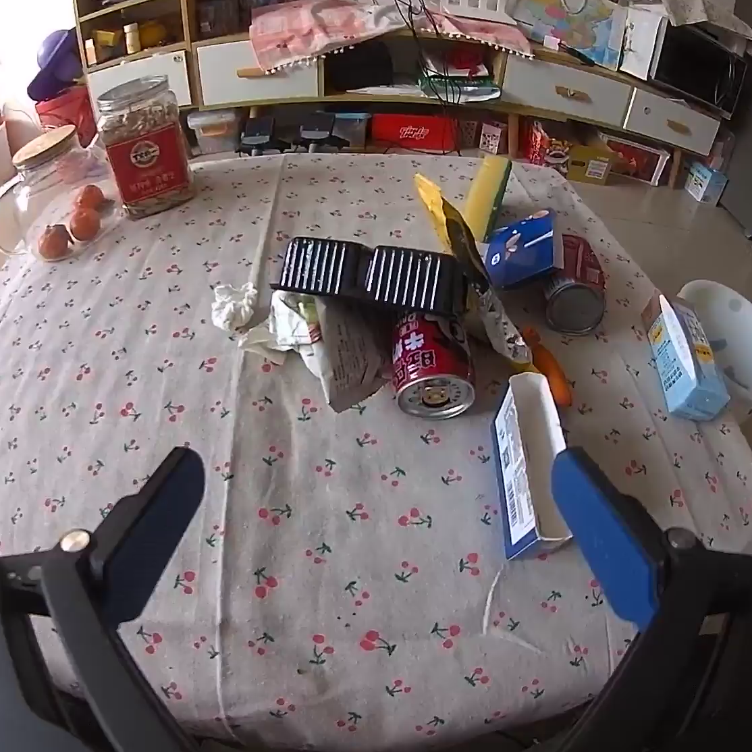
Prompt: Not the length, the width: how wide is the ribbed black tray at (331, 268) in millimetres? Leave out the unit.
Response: 30

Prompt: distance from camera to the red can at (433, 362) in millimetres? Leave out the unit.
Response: 236

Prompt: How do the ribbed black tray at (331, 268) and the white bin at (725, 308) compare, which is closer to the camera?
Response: ribbed black tray

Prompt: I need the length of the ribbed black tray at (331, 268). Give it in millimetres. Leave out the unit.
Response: 105

